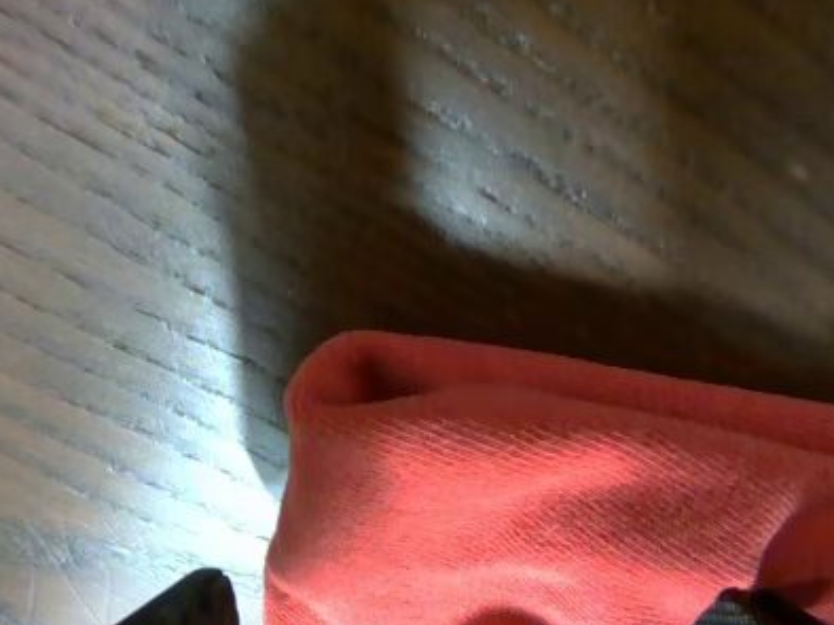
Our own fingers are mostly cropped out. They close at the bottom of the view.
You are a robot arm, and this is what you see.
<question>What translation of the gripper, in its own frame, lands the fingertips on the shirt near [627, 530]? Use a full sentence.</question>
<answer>To touch the shirt near [627, 530], the robot must shift its gripper 0.8 in right, 0.7 in up and 0.3 in back.</answer>
